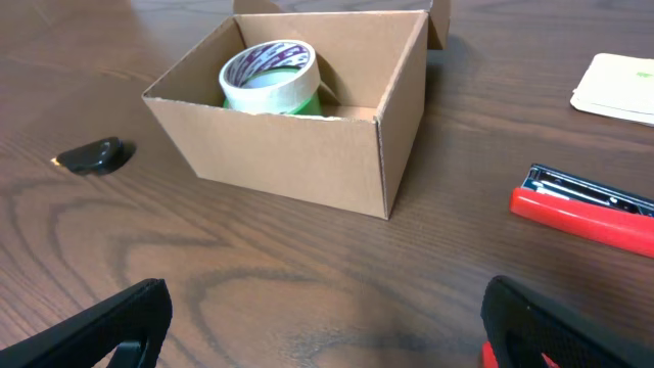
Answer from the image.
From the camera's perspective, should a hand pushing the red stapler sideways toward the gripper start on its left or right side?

right

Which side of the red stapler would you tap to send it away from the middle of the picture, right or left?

left

